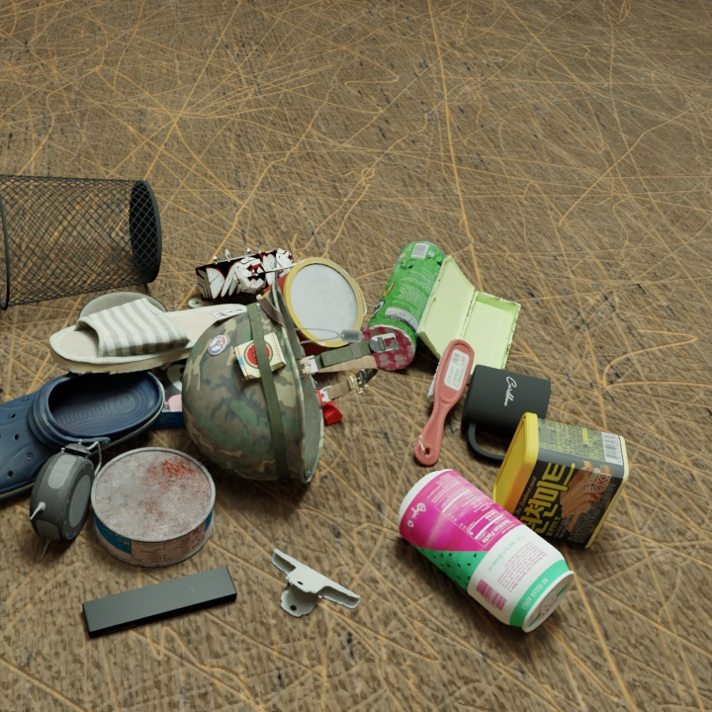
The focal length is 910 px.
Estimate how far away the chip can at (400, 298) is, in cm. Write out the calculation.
Edges: (422, 241), (382, 369)
Real span parallel to the image plane ≈ 18.3 cm
Span in the image = sqrt((422 - 382)^2 + (369 - 241)^2) = 134 px
Distance from the camera = focal length * real span / span in the image = 910 * 18.3 / 134 = 124.3 cm
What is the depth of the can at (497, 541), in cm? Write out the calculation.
Edges: (409, 490), (556, 607)
Real span parallel to the image plane ≈ 18.9 cm
Span in the image = sqrt((556 - 409)^2 + (607 - 490)^2) = 188 px
Distance from the camera = focal length * real span / span in the image = 910 * 18.9 / 188 = 91.5 cm
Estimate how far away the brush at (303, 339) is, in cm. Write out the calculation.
Edges: (194, 296), (326, 350)
Real span parallel to the image plane ≈ 19.4 cm
Span in the image = sqrt((326 - 194)^2 + (350 - 296)^2) = 143 px
Distance from the camera = focal length * real span / span in the image = 910 * 19.4 / 143 = 123.5 cm
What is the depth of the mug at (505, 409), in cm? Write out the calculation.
Edges: (513, 372), (493, 462)
Real span parallel to the image plane ≈ 11.0 cm
Span in the image = sqrt((513 - 493)^2 + (462 - 372)^2) = 92 px
Distance from the camera = focal length * real span / span in the image = 910 * 11.0 / 92 = 108.8 cm
